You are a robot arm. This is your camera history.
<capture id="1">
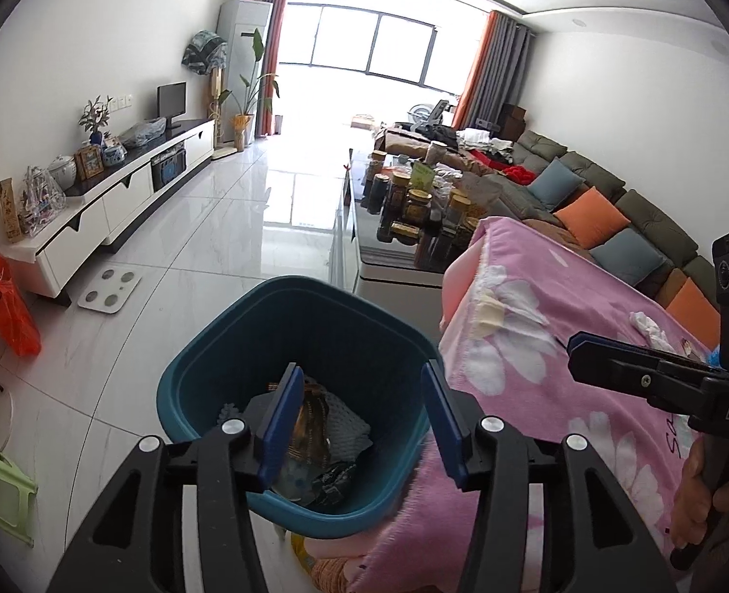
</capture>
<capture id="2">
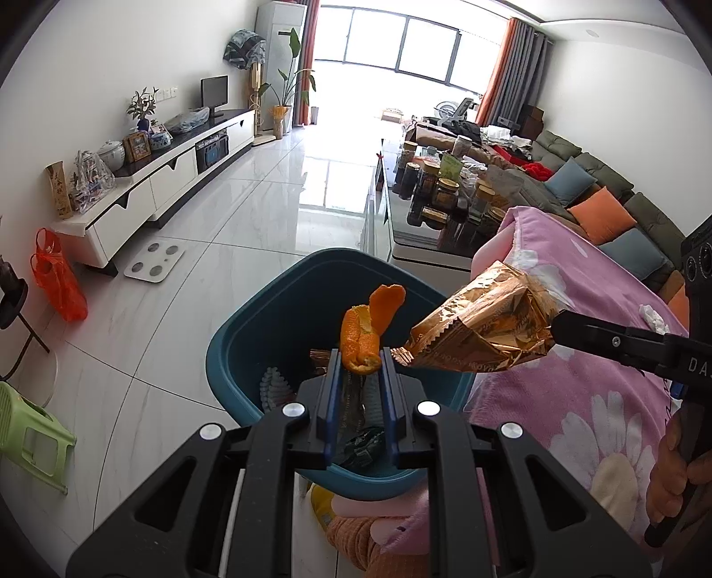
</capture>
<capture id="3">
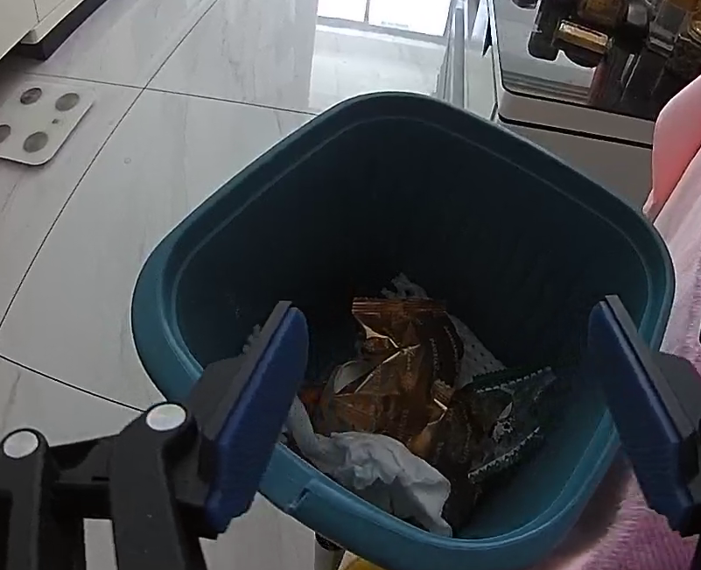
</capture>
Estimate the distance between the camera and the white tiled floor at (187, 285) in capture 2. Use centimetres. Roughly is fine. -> 100 centimeters
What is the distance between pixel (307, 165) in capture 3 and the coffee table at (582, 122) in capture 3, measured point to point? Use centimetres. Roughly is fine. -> 62 centimeters
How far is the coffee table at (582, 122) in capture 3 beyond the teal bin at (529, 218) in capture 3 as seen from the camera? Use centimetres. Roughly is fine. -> 47 centimeters
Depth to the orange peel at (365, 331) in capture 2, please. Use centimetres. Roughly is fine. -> 14 centimeters
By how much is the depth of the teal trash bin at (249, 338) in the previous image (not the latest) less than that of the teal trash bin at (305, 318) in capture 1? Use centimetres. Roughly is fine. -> 6 centimeters
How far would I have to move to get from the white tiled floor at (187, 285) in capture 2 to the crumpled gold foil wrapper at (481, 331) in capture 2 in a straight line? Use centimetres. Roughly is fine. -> 118 centimeters
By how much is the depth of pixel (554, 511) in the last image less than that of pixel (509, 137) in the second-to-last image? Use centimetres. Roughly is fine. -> 206 centimeters
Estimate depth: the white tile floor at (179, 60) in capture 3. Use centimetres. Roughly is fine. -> 135 centimeters
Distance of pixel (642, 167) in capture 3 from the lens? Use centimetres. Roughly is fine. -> 73 centimeters
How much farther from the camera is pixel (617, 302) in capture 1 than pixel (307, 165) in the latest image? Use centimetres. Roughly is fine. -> 6 centimeters
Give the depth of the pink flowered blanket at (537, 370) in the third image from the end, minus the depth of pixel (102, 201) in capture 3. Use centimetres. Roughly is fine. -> -85 centimeters
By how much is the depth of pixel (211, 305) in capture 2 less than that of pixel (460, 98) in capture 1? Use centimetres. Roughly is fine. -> 189 centimeters
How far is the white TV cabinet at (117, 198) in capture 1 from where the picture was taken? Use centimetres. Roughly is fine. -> 106 centimeters
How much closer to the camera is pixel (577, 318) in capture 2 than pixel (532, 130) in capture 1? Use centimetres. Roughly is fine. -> 241 centimeters
